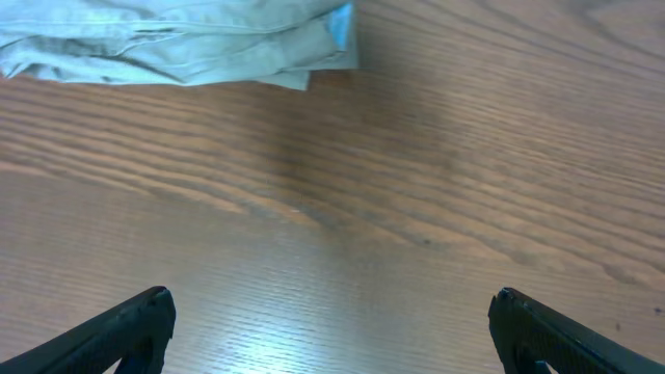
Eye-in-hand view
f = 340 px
Q: how far is it the surface at (259,119) to the surface at (89,298)
Use cm. Just the number.
A: 19.0
Q: the camera and the surface at (281,192) more than 10 centimeters apart? Write 1 for yes and 0 for no.
A: 1
Q: Need depth of the surface at (506,82) from the camera. Use cm. Just the number.
A: 30.4
